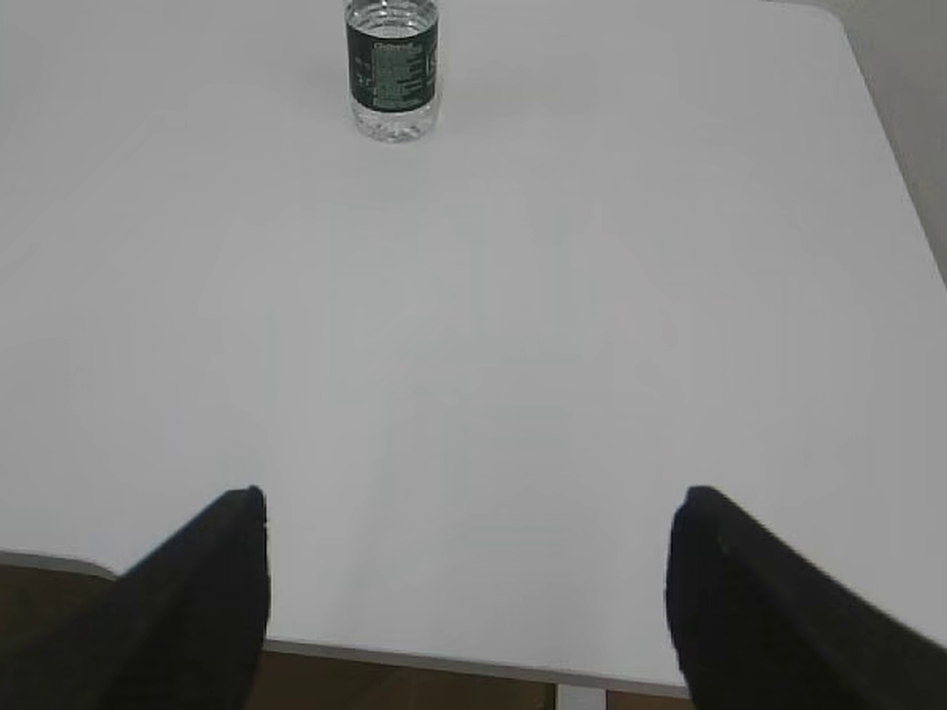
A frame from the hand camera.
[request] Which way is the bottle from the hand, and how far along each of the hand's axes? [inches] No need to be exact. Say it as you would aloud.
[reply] Left: two inches, up: one inch, forward: seventeen inches
